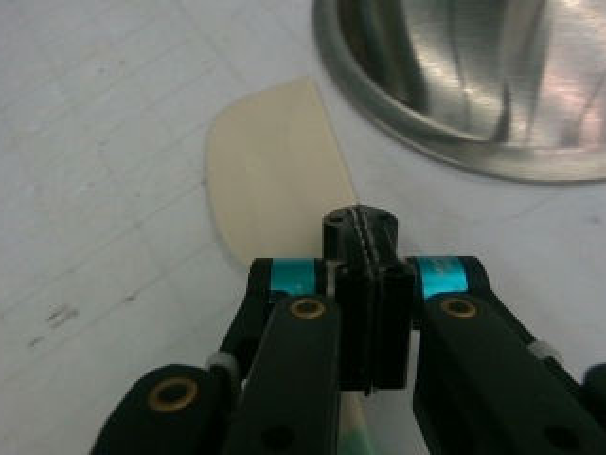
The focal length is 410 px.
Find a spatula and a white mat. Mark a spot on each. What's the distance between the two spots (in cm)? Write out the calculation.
Spatula: pixel (279, 171), depth ≈ 12.5 cm
White mat: pixel (55, 190), depth ≈ 13.5 cm
Difference in the image plane ≈ 7.5 cm
Depth difference = 13.5 - 12.5 = 1.0 cm
Total distance = √(difference in the image plane² + depth difference²) = √(7.5² + 1.0²) = 7.6 cm
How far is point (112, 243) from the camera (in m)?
0.124
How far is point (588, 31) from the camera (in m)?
0.120
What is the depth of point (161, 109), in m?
0.143
